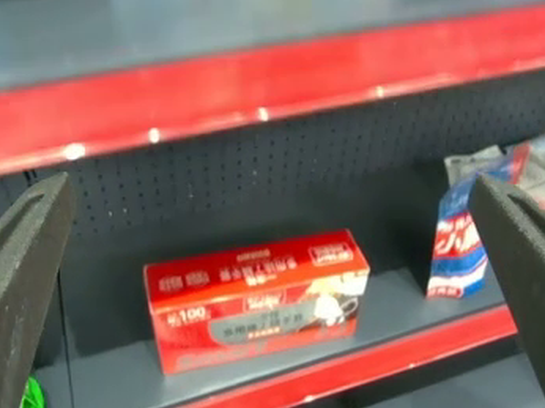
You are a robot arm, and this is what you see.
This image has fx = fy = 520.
Input: What is the longest dimension of the red box?
A. 24 centimeters
B. 11 centimeters
C. 5 centimeters
D. 3 centimeters
Output: A. 24 centimeters
Input: Tell me the distance between the camera and the red box.
A. 55 centimeters
B. 87 centimeters
Output: A. 55 centimeters
